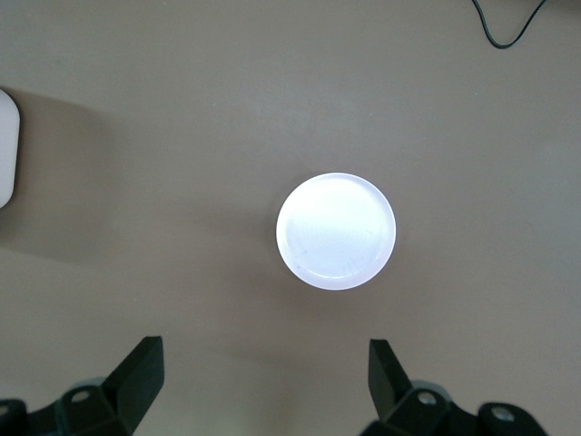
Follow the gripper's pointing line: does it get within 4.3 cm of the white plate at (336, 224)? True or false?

false

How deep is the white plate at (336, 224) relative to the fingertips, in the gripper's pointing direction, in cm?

39.6 cm

